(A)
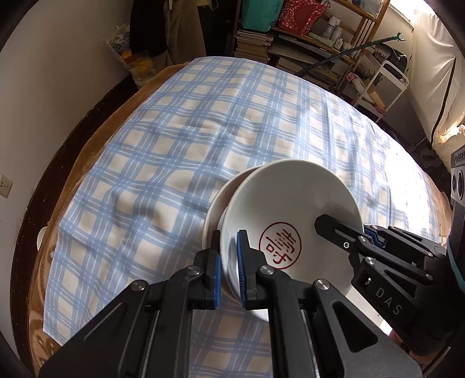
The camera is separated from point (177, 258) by 18 centimetres.
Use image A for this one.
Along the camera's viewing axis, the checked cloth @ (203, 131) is 25 centimetres out.
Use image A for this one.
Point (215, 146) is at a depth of 24 centimetres.
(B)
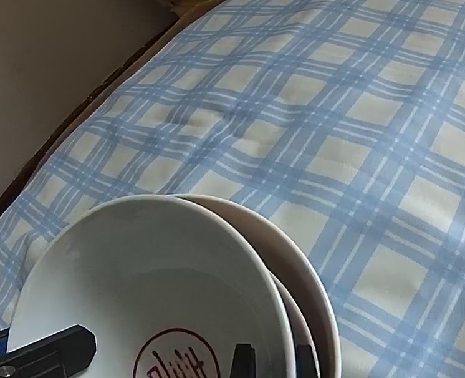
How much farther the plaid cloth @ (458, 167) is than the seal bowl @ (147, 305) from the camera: 5 centimetres.
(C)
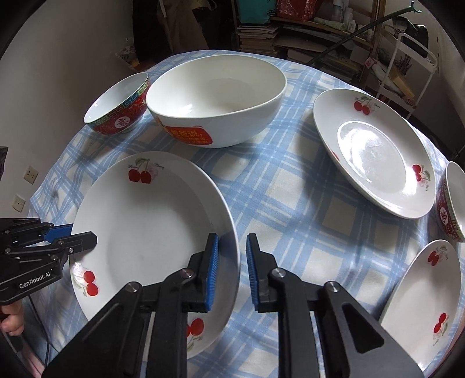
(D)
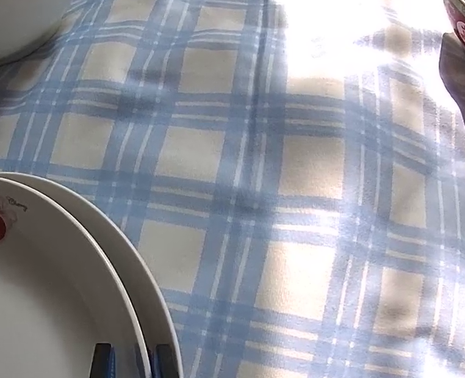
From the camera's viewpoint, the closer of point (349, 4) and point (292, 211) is point (292, 211).
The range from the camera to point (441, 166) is 17 centimetres.
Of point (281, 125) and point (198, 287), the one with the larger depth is point (281, 125).
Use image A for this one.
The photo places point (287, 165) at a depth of 12 centimetres.
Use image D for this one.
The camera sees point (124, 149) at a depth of 18 centimetres.
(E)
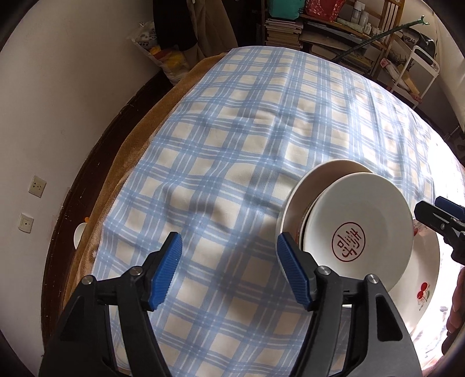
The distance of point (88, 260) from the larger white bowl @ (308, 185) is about 31 centimetres.
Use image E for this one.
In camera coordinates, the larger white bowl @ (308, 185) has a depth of 14 centimetres.
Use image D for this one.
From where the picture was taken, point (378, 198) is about 17 centimetres away.
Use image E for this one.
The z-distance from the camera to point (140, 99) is 87 centimetres.
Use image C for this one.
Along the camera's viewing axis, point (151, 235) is 15 centimetres out.
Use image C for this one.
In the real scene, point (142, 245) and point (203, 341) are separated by 10 centimetres, point to point.
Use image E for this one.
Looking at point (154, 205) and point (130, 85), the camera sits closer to point (154, 205).
